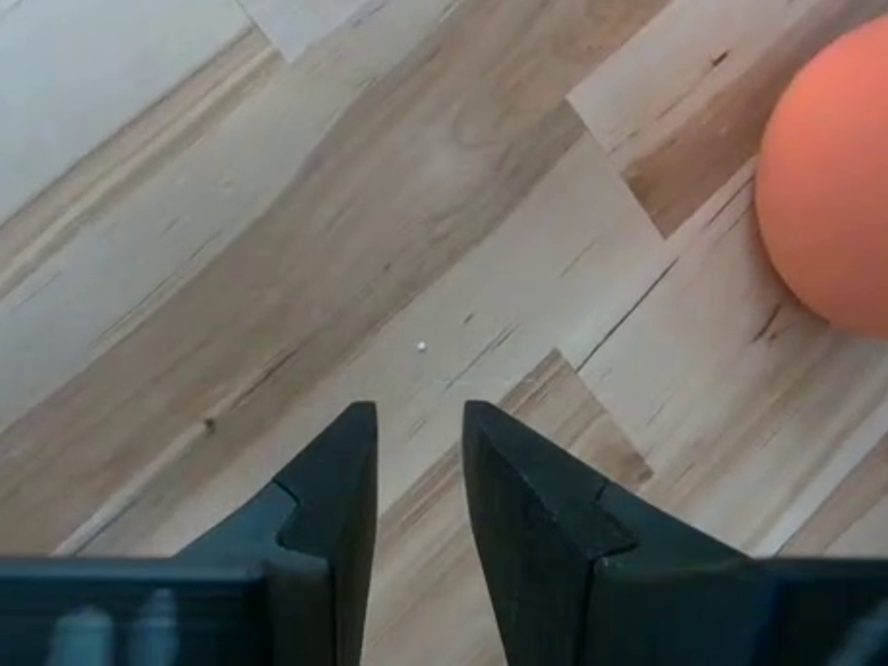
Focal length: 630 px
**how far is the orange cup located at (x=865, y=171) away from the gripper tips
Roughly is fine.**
100 millimeters.

